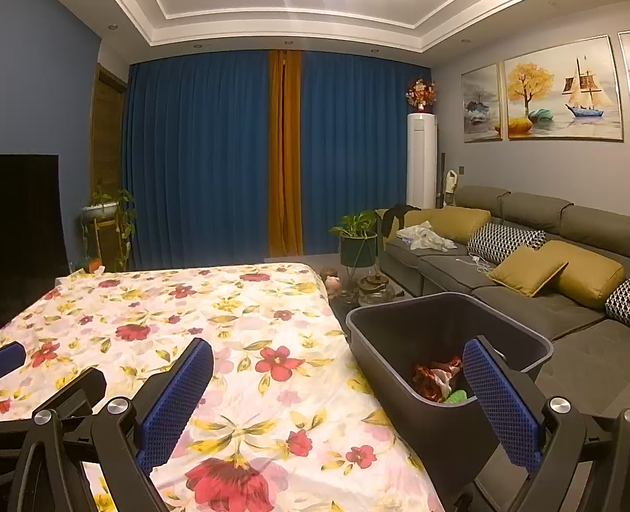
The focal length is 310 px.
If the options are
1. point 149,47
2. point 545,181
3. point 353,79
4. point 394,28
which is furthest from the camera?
point 353,79

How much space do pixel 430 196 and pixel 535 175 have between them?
1354 mm

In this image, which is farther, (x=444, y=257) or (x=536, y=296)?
(x=444, y=257)

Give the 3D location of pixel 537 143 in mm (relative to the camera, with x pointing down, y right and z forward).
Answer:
(-938, 1802, 1892)

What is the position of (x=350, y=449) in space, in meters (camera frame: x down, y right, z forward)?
(0.162, 0.027, 0.218)

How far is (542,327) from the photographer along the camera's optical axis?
1.09 meters

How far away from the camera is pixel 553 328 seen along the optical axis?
1.05 meters

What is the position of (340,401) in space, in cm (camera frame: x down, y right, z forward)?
(14.4, 2.4, 27.8)

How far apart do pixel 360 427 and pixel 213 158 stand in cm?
321.0

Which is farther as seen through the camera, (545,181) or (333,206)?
(333,206)

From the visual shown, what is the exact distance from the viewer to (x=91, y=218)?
1.80 m

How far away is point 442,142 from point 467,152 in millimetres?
483

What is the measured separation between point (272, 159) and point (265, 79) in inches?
36.32

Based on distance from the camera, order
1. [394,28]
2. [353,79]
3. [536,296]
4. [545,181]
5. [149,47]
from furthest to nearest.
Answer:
[353,79]
[394,28]
[149,47]
[545,181]
[536,296]

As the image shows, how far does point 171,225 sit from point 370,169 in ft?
7.54

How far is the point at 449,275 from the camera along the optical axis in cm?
181.1

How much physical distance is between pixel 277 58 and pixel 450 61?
199.9cm

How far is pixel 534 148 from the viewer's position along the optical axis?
1.94m

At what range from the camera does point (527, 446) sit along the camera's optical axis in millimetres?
56

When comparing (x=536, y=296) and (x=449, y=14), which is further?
(x=449, y=14)

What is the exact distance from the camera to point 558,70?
4.825 ft

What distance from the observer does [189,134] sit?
289.2 cm

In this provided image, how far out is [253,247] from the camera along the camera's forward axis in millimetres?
3301
